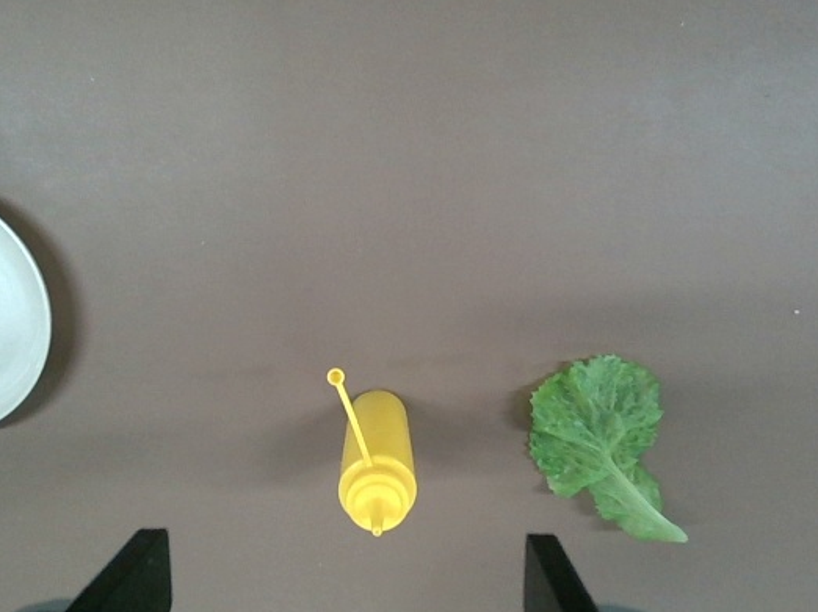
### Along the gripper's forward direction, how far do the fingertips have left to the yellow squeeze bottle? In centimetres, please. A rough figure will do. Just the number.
20

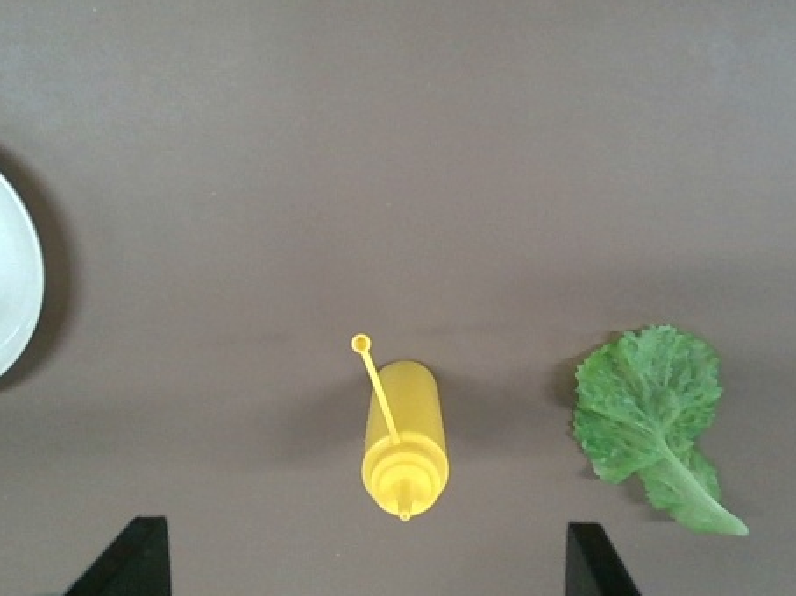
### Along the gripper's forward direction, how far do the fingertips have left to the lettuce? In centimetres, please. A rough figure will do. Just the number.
32

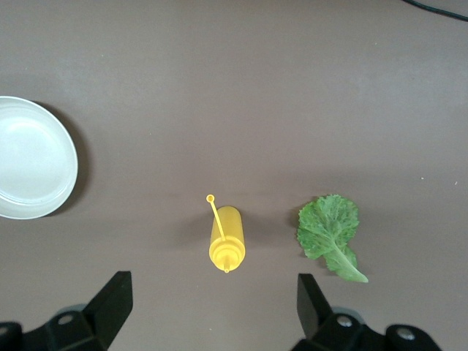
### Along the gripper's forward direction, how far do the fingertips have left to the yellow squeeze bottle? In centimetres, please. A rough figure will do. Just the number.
19

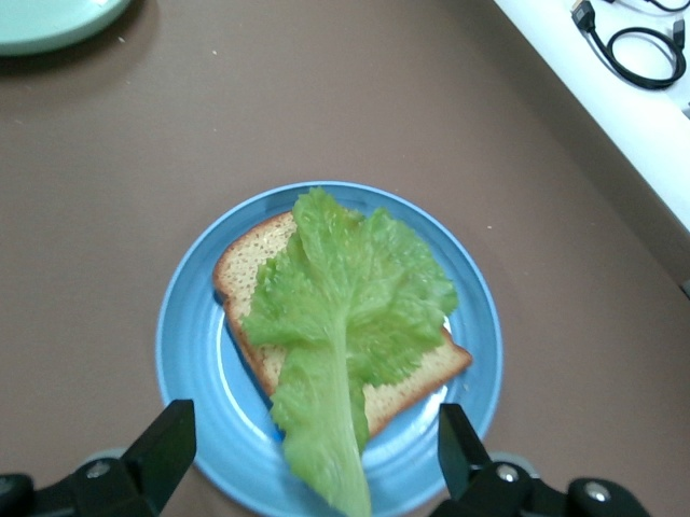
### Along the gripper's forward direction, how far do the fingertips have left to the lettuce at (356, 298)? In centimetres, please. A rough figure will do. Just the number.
6

